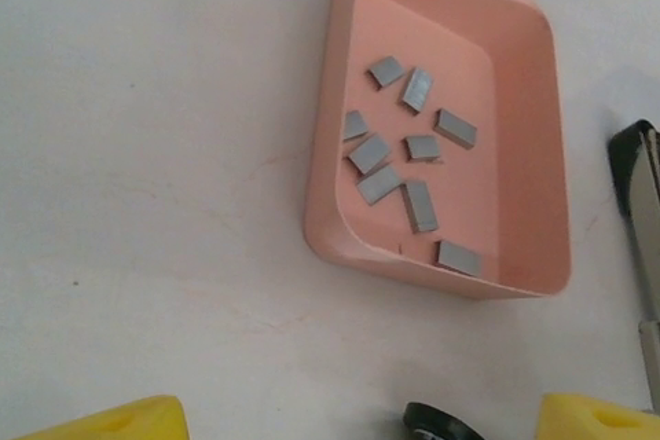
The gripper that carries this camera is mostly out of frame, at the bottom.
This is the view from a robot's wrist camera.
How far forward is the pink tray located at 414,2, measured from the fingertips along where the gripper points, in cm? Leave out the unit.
26.9

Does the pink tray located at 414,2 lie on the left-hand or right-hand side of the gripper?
right

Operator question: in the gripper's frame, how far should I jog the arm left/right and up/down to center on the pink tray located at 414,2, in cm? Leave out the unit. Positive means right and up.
(3.2, 5.1)

